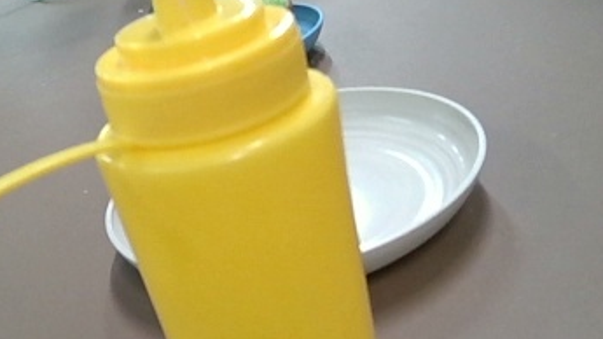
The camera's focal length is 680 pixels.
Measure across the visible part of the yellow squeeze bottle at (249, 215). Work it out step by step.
Physical size ≈ 4.2 cm
Edge pixels: (129, 235), (348, 200)
Apparent size = sqrt((348 - 129)^2 + (235 - 200)^2) = 222 px
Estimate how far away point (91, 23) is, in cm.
94.4
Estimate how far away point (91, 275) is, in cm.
36.5
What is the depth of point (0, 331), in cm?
34.0
